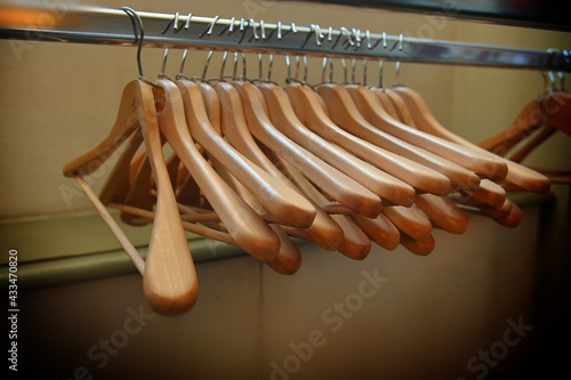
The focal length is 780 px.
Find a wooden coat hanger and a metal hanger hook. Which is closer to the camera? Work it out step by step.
Wooden coat hanger: pixel (167, 221), depth ≈ 72.1 cm
Metal hanger hook: pixel (138, 39), depth ≈ 83.4 cm
Compare the depths: 72.1 < 83.4
Answer: wooden coat hanger
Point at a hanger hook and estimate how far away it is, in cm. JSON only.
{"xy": [185, 50], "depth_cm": 90.3}
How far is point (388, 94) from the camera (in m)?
0.99
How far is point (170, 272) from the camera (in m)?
0.68
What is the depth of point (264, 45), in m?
0.91
